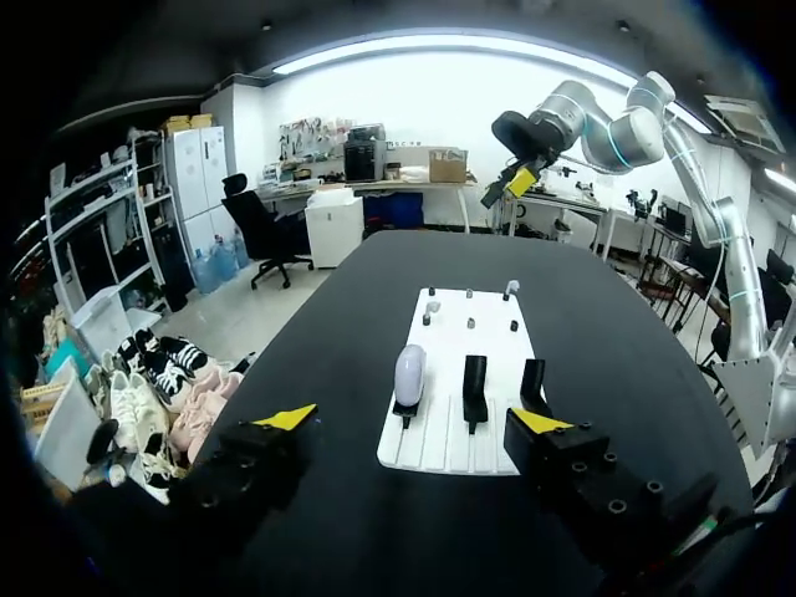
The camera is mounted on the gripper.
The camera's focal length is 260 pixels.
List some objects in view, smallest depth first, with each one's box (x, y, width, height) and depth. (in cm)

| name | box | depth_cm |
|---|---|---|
| light purple oval object | [394, 345, 33, 62] | 21.1 |
| white plastic board | [377, 289, 158, 186] | 35.3 |
| pink sneaker | [216, 372, 28, 27] | 46.4 |
| black office chair | [221, 174, 94, 116] | 193.3 |
| blue water bottle | [192, 249, 28, 46] | 207.7 |
| white cabinet | [305, 198, 59, 69] | 215.0 |
| cardboard box | [429, 149, 39, 34] | 215.3 |
| blue water bottle | [211, 235, 27, 47] | 223.7 |
| blue water bottle | [233, 229, 17, 41] | 254.4 |

